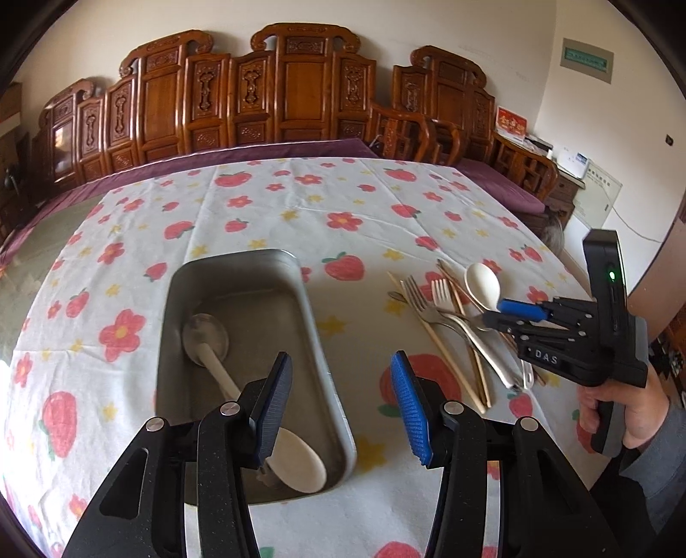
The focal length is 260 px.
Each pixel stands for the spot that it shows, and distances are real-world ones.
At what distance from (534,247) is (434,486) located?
0.493m

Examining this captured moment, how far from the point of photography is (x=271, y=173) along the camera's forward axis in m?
0.507

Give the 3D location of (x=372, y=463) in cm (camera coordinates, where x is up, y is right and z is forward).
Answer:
(-13.0, 2.3, 17.0)

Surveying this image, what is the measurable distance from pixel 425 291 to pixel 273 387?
252mm

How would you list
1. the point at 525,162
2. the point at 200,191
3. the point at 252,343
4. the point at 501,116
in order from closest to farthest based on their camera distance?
the point at 252,343, the point at 200,191, the point at 525,162, the point at 501,116

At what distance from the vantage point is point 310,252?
33.2 cm

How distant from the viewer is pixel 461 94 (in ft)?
3.535

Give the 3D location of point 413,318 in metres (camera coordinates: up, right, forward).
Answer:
(-0.028, 0.076, 0.276)

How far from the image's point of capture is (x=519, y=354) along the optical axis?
177mm

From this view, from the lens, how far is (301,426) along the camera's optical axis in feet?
0.610

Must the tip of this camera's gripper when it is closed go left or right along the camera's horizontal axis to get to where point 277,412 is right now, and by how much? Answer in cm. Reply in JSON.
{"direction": "left", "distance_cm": 2.3}

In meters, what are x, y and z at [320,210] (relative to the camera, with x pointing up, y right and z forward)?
(0.131, -0.036, 0.411)

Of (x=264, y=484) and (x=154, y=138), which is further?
(x=154, y=138)

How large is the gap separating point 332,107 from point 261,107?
1.105ft

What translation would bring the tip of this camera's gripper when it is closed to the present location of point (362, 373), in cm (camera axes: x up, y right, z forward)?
(-3.7, 1.8, 9.5)

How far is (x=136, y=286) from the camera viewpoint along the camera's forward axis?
0.852 feet

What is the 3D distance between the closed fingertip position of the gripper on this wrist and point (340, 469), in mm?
100

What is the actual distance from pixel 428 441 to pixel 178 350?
0.688 ft

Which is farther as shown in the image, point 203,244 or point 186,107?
point 186,107

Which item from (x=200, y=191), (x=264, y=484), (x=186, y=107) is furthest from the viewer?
(x=186, y=107)

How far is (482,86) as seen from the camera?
105.3 cm

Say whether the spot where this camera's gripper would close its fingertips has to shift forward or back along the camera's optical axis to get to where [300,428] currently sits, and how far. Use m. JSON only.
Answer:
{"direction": "forward", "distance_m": 0.054}

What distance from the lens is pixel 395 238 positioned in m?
0.376

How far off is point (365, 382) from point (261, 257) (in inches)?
5.93

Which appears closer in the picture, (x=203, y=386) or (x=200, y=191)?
(x=203, y=386)

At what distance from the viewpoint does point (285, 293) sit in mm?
275

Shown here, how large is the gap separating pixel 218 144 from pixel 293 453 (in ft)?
4.217
